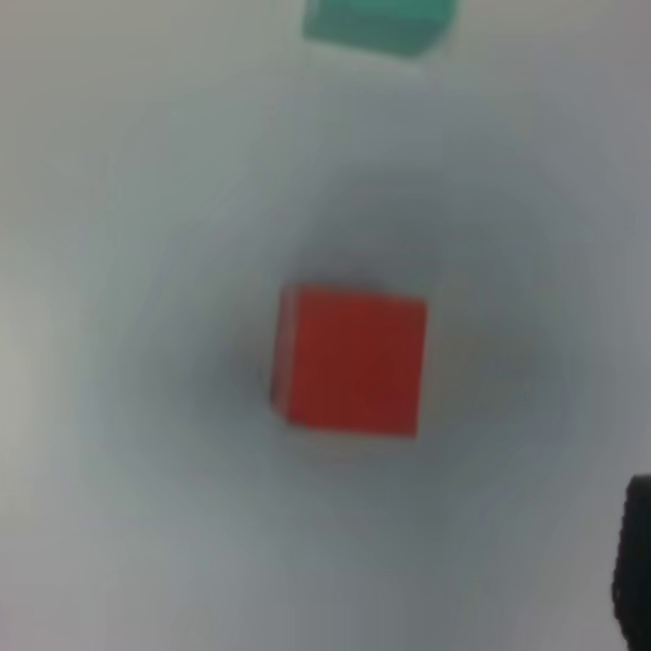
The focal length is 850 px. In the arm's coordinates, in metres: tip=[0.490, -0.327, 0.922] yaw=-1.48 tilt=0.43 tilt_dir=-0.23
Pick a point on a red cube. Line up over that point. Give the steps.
Red cube: at (351, 346)
Where the gripper would land: (204, 419)
Gap right in the image: about 0.040 m
Gap up in the image: about 0.023 m
Image right, in the arm's axes = (cos(yaw), sin(yaw)) = (cos(-1.48), sin(-1.48)) = (0.091, -0.996)
Image up, in the arm's axes = (-sin(yaw), cos(yaw)) = (0.996, 0.091)
Move = gap right * image right + gap up * image up = 0.040 * (0.091, -0.996) + 0.023 * (0.996, 0.091) = (0.027, -0.038) m
Goal = tip + move = (0.490, -0.327) + (0.027, -0.038) = (0.517, -0.365) m
Length of the move = sqrt(0.027^2 + (-0.038)^2) = 0.047 m
Lined up before the move (within 0.02 m)? 0.047 >= 0.02, so no
